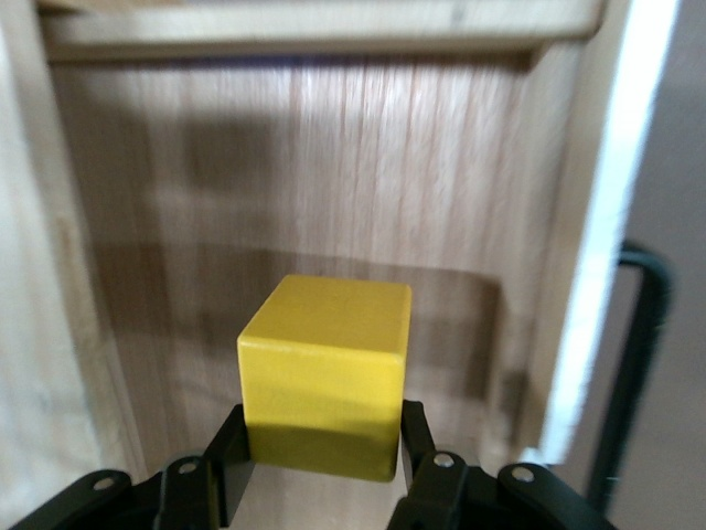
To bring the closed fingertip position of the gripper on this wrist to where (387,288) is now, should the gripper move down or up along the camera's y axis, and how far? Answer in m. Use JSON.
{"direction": "up", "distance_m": 0.051}

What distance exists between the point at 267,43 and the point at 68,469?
20.9cm

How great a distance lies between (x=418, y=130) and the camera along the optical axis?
0.581ft

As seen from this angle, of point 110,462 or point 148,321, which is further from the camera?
point 148,321

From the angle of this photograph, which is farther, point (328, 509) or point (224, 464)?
point (328, 509)

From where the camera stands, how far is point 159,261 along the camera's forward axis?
9.05 inches

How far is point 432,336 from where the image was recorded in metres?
0.208

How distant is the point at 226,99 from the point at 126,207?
0.274ft

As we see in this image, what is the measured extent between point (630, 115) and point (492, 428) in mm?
139

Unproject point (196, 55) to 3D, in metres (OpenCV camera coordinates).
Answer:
(-0.068, -0.090, 0.180)

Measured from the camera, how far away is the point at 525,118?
16.2cm

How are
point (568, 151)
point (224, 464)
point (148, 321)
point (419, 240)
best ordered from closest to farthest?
point (224, 464)
point (568, 151)
point (419, 240)
point (148, 321)

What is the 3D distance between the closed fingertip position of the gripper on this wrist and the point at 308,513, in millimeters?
147

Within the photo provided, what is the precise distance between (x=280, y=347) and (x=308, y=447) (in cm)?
3.7

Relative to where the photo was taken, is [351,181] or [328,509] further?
[328,509]

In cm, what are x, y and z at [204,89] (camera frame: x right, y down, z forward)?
(-6.8, -8.0, 19.2)

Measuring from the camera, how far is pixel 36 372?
0.595ft

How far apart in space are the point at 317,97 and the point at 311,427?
0.432 ft

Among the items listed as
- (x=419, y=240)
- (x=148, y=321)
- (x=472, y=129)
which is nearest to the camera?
(x=472, y=129)

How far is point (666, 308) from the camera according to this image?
15.2cm

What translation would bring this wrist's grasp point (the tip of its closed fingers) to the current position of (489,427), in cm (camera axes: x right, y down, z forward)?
(7.3, 1.5, 3.3)

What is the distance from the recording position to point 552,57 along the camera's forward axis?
0.139 metres

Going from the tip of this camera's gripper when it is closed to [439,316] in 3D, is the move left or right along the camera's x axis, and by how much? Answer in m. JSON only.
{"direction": "right", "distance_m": 0.051}

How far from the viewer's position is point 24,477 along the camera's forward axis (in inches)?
8.34

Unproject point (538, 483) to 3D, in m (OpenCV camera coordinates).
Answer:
(0.044, 0.052, 0.102)

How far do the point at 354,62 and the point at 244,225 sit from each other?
0.300 feet

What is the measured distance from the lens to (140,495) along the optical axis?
0.108 m
